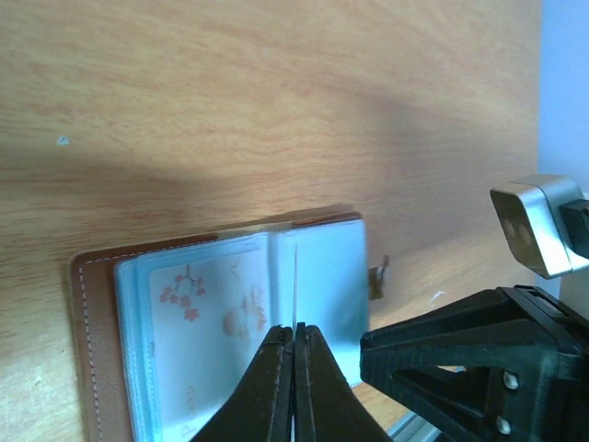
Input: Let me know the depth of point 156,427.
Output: 5.3 inches
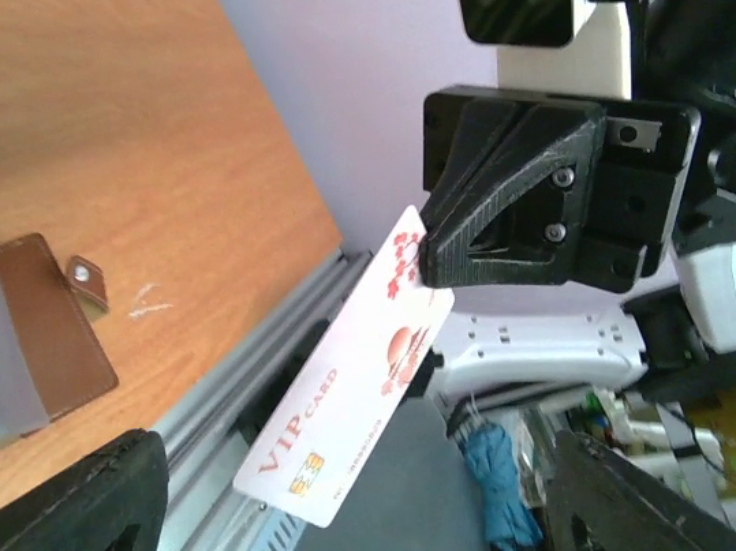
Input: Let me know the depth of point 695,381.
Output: 18.2 inches
